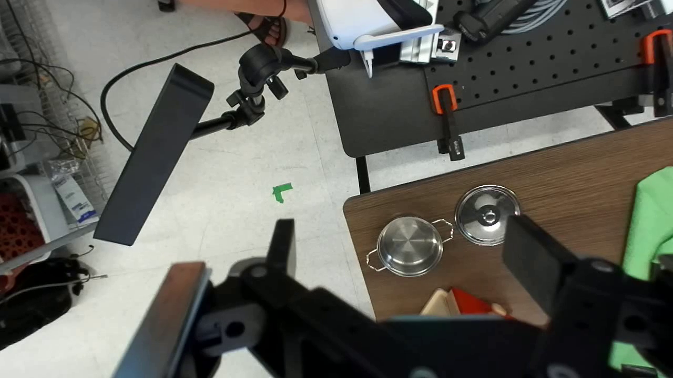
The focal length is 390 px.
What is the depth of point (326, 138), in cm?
136.0
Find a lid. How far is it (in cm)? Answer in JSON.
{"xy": [489, 202], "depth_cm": 59.7}
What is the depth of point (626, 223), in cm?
57.2
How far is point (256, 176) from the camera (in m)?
1.44
